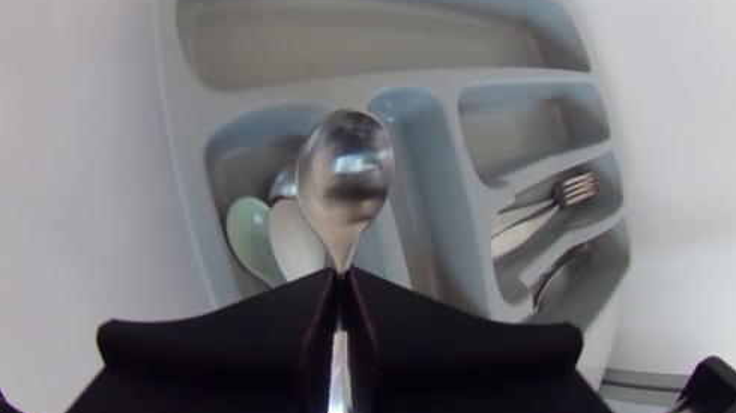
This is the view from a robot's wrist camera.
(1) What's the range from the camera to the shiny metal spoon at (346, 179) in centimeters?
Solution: ~9.5 centimeters
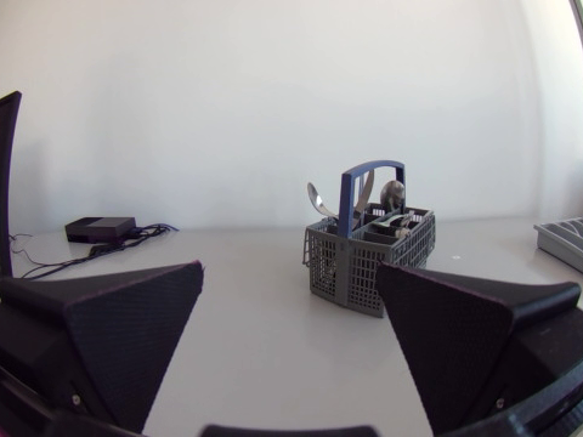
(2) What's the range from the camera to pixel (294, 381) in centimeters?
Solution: ~27.2 centimeters
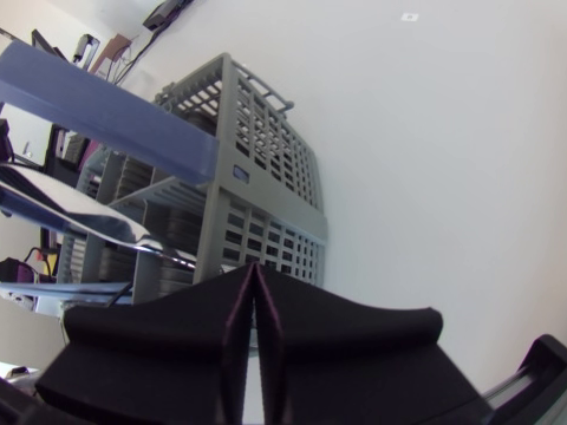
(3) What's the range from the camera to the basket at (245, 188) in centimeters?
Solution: ~12.5 centimeters
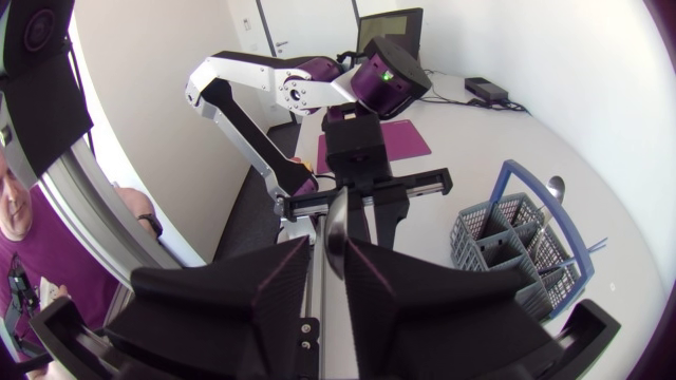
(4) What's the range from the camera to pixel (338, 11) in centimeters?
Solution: ~212.5 centimeters
